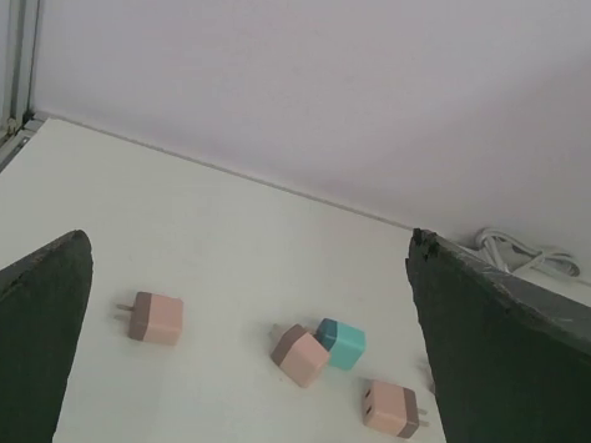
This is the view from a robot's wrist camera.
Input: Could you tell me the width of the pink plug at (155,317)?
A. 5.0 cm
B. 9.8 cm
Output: A
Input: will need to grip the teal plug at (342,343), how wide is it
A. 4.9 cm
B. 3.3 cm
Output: A
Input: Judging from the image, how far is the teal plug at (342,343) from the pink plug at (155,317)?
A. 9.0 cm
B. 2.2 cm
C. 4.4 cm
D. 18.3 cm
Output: D
